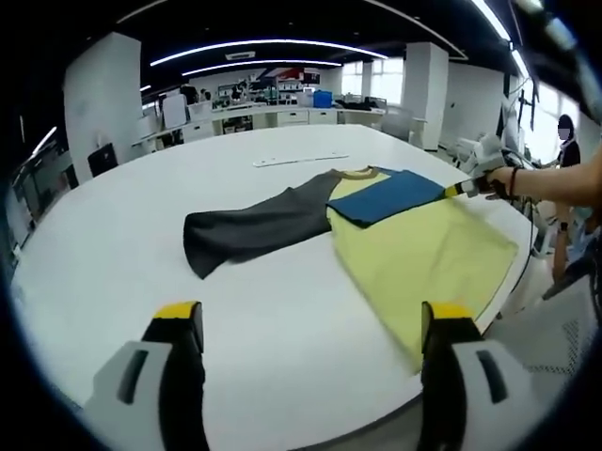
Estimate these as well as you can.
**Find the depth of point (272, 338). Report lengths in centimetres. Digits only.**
16.9

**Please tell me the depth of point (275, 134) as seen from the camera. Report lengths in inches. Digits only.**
33.6

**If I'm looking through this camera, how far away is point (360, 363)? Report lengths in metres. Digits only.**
0.147

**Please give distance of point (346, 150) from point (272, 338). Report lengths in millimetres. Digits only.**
632

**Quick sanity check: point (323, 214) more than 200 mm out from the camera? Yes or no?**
yes

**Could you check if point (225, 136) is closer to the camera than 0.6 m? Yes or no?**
no

